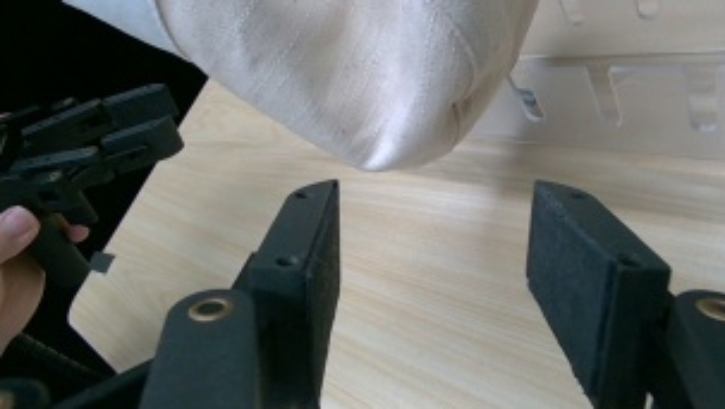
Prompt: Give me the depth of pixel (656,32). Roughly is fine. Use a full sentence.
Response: Looking through the camera, pixel (656,32) is about 26 centimetres away.

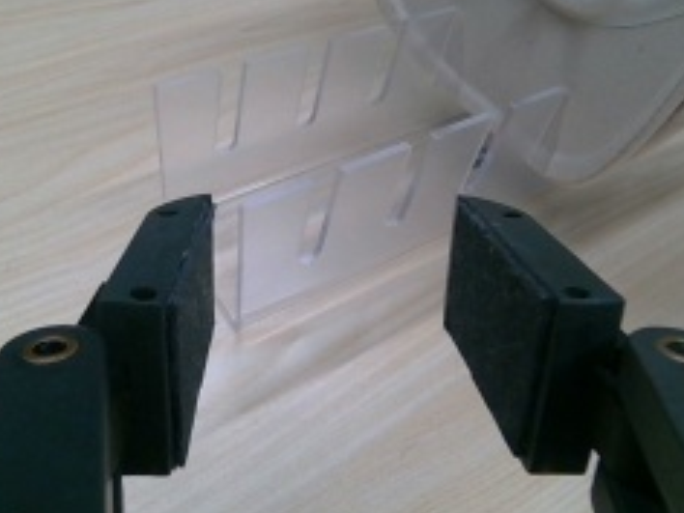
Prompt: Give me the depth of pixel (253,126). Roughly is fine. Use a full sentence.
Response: Looking through the camera, pixel (253,126) is about 25 centimetres away.

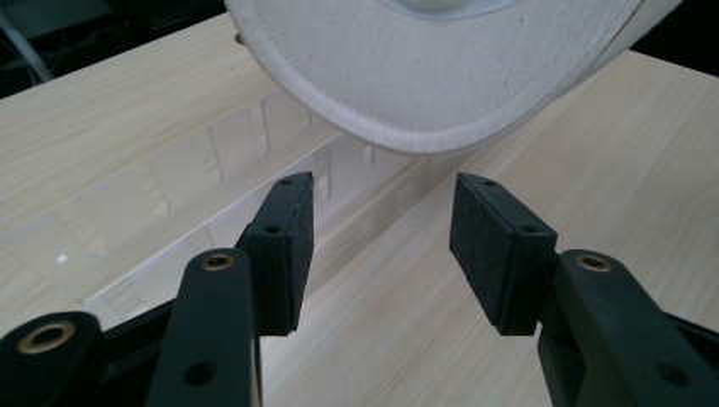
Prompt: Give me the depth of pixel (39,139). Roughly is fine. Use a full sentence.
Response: Looking through the camera, pixel (39,139) is about 32 centimetres away.

